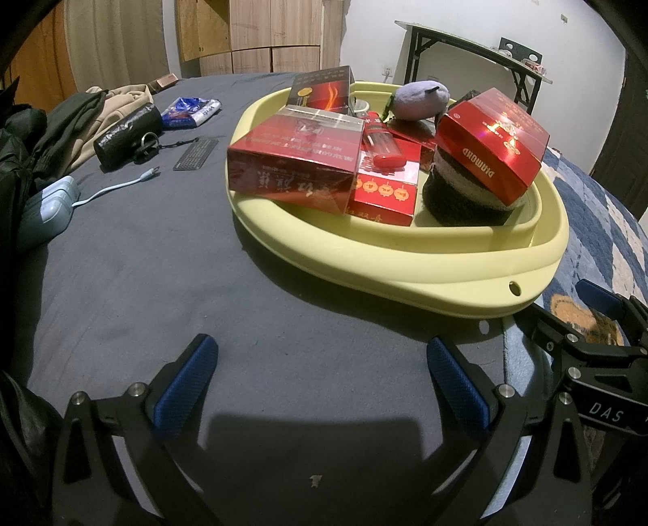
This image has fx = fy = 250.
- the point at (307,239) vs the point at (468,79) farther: the point at (468,79)
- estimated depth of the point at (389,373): 101 millimeters
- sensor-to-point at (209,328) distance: 107 millimeters
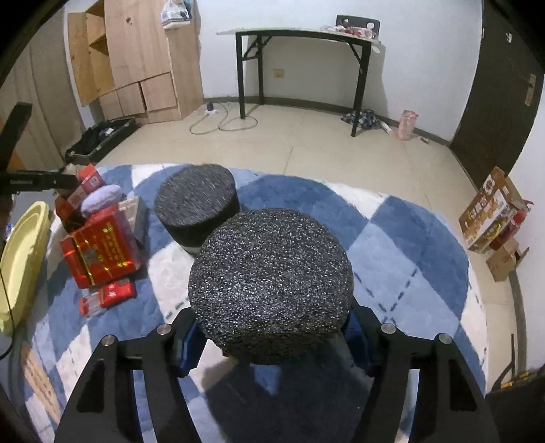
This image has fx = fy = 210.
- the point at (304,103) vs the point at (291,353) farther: the point at (304,103)
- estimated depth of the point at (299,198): 237 millimeters
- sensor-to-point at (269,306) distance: 81 millimeters
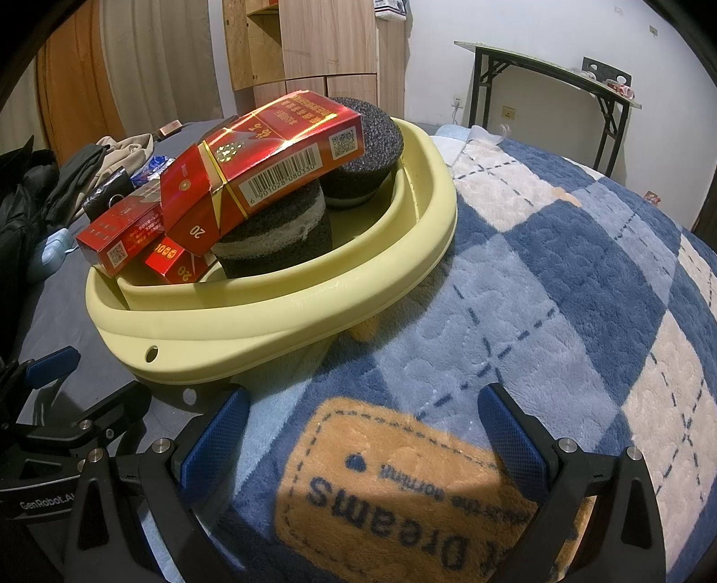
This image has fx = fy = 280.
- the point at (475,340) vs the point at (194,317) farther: the point at (475,340)
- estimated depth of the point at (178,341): 95 millimeters
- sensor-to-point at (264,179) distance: 101 millimeters
